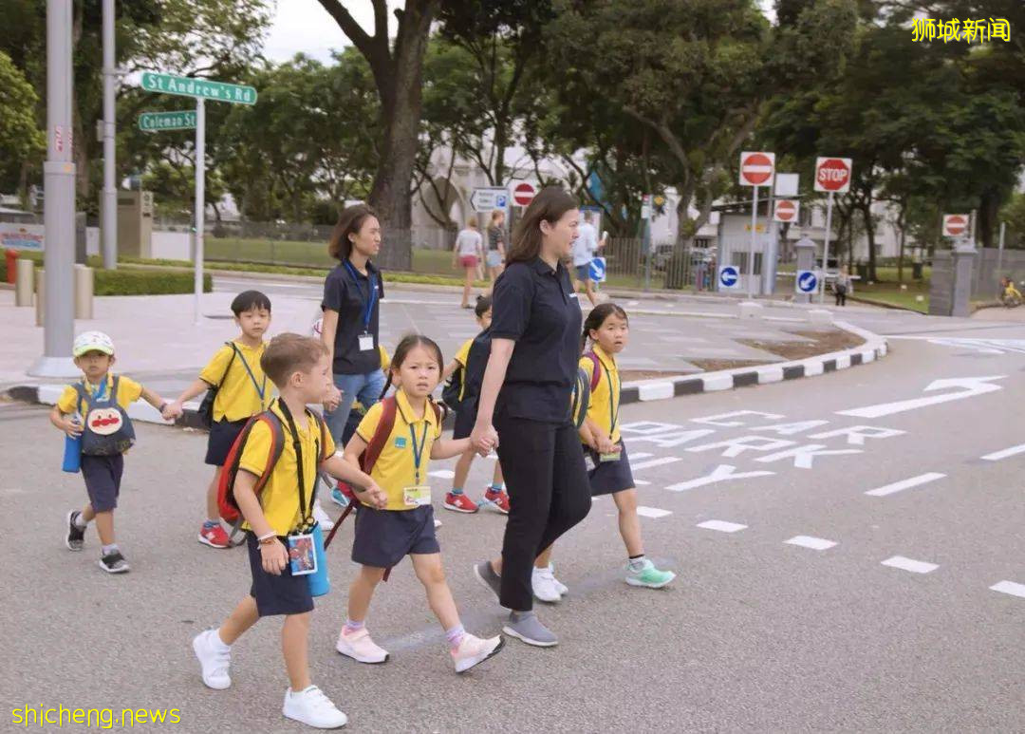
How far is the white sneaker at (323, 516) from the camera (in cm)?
604.3
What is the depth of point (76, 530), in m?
5.441
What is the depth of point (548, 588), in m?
4.922
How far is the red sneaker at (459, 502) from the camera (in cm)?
659.0
